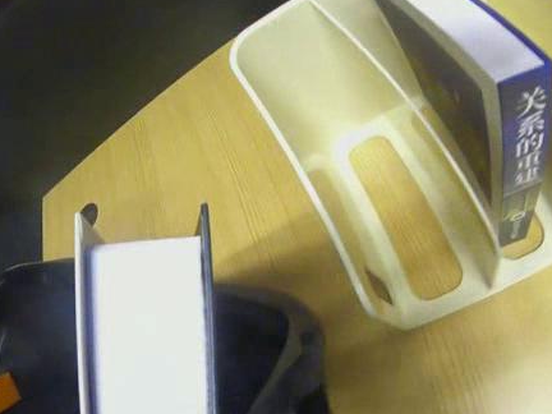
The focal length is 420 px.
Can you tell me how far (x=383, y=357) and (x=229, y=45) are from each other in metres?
0.51

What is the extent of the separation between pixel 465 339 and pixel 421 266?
85 mm

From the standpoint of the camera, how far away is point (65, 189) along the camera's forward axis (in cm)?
68.5

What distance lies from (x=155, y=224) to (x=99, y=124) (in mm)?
251

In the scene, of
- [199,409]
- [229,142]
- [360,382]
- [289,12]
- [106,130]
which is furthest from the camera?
[106,130]

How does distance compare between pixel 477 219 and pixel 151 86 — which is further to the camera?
pixel 151 86

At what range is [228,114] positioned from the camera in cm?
53.6

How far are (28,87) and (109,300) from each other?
54.7 centimetres

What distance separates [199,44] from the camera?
568mm

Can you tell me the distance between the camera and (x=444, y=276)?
34.5 centimetres

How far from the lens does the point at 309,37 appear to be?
0.998ft

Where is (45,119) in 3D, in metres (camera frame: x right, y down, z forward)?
(-0.353, -0.170, 0.568)

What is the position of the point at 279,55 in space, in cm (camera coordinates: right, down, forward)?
(1.1, -13.7, 31.3)

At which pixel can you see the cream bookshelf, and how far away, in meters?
(403, 166), 0.400 meters

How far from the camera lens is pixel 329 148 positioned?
1.385 feet

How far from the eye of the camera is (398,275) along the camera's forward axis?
1.200ft

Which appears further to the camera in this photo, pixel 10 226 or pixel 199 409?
pixel 10 226

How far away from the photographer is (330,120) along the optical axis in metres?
0.40

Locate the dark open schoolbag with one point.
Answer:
[33,344]
